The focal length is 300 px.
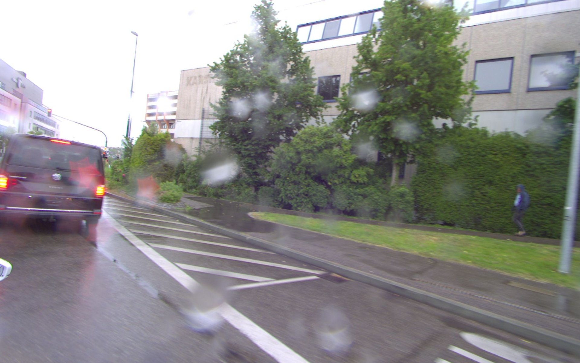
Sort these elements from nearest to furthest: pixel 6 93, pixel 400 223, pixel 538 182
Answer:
1. pixel 538 182
2. pixel 400 223
3. pixel 6 93

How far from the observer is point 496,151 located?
11.9 metres

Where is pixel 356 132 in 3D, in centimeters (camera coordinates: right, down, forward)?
(345, -292, 1585)

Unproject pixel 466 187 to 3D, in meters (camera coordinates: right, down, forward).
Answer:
(7.23, -0.08, 12.32)

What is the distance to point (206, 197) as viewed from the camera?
2021cm

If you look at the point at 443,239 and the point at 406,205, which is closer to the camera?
the point at 443,239

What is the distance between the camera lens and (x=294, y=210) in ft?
54.7

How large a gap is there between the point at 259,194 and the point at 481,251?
39.1ft

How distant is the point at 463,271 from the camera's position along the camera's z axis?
681cm

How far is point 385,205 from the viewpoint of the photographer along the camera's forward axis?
1410cm

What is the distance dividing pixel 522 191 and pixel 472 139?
2.82 m

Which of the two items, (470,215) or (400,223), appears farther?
(400,223)

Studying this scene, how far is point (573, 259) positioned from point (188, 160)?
865 inches

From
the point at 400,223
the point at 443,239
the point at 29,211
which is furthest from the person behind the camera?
the point at 400,223

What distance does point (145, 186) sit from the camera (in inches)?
548

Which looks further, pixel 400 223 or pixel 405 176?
pixel 405 176

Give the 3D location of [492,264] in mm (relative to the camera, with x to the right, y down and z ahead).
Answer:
(5108, 1828, 7565)

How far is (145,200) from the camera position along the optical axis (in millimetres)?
13563

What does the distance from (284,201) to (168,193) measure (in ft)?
21.1

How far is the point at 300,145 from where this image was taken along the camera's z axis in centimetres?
1550

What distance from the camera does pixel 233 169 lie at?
2050cm

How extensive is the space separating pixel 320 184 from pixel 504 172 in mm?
9635

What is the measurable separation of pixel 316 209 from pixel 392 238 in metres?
7.64
